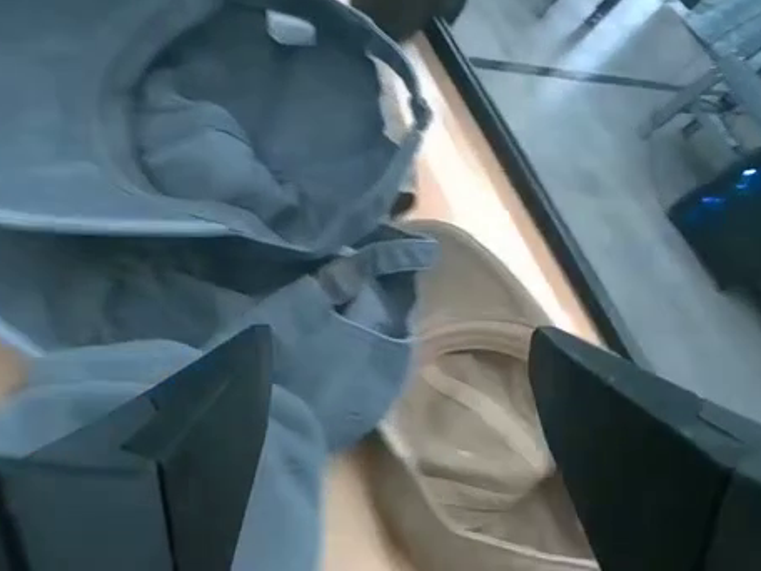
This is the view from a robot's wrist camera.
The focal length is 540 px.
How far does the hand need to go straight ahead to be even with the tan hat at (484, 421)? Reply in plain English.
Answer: For the fingertips to be even with the tan hat at (484, 421), the arm must advance 8.1 in.
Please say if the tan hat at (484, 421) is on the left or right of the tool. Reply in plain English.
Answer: Measured against the claw, the tan hat at (484, 421) lies right.
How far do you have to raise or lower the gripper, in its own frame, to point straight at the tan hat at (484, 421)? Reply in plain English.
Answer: For the arm to point straight at the tan hat at (484, 421), its up/down shift in the gripper's own frame is 6.6 in down.
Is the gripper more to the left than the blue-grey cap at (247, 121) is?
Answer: No
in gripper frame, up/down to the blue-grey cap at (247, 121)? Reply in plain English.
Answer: Seen from the wrist camera, the blue-grey cap at (247, 121) sits off the gripper axis vertically, at 0.7 in up.
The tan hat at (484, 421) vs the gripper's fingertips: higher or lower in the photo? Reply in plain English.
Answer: In the photo, the tan hat at (484, 421) appears lower than the gripper's fingertips.
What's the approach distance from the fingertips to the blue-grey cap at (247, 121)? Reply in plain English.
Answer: The axial distance from the jaws to the blue-grey cap at (247, 121) is 11.8 in.
